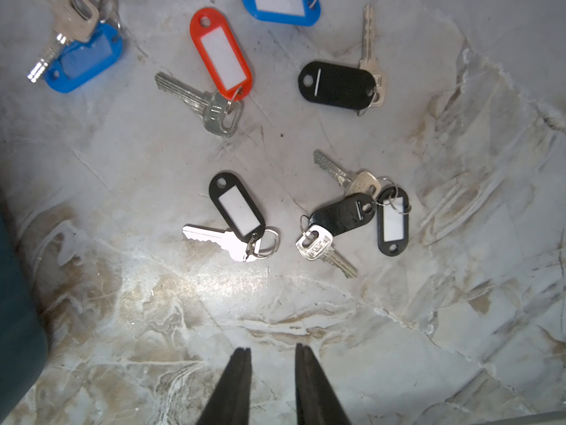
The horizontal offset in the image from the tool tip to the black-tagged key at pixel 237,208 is 2.5 centimeters to the left.
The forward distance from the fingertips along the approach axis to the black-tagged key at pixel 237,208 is 8.6 centimeters.
